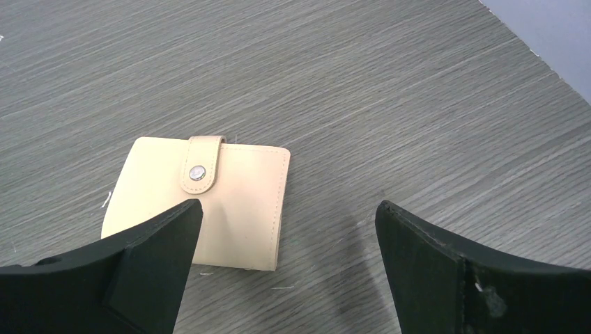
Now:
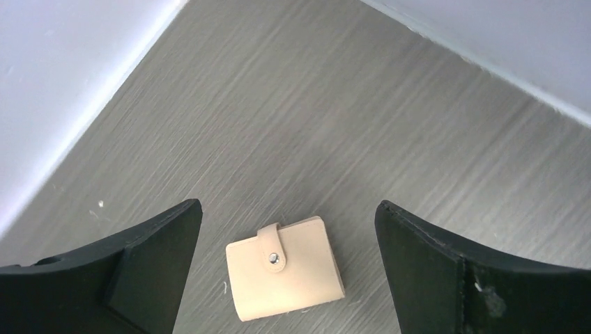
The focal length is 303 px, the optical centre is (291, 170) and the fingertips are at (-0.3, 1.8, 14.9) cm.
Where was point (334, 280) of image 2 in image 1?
[269, 240]
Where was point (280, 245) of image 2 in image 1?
[214, 162]
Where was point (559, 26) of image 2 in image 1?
out of view
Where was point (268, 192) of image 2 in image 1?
[231, 103]
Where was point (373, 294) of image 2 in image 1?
[316, 285]
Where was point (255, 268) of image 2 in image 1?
[163, 176]
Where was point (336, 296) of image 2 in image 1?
[263, 266]
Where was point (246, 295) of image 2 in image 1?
[128, 204]
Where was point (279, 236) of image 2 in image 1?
[219, 150]
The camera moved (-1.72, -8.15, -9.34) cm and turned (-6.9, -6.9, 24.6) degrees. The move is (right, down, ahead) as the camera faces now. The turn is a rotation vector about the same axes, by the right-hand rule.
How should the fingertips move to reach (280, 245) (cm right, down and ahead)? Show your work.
Same point in image 1: (214, 162)
Lens distortion: small
Corrected for the turn = (214, 162) rotated by (6.9, 6.9, -24.6) degrees = (247, 152)
Shift in y = 152 - 245 = -93 px
Pixels from centre = 152 - 170 = -18 px
Depth = (focal length · move down - pixels from centre · move ahead) / shift = (303 · (-8.15) - (-18) · (-9.34)) / (-93) = (-2469.45 - 168.12) / (-93) = -2637.57 / (-93) = 28.4 cm
Right of the camera = (x - centre x) · depth / focal length = (280 - 291) · 28.4 / 303 = -1.0 cm
Down from the camera = (y - centre y) · depth / focal length = (245 - 170) · 28.4 / 303 = 7.0 cm
From the fingertips = (right, down, depth) - fingertips = (-1.0, 7.0, 28.4) - (-0.3, 1.8, 14.9) = (-0.7, 5.2, 13.5) cm
Between the fingers? no
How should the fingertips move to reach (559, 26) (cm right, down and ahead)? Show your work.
Same point in image 1: out of view, so can't triangulate
Depth ≈ 21.4 cm
Right of the camera ≈ 19.2 cm
Down from the camera ≈ -10.3 cm
From the fingertips = (right, down, depth) - fingertips = (19.2, -10.3, 21.4) - (-0.3, 1.8, 14.9) = (19.5, -12.1, 6.5) cm
Between the fingers? no
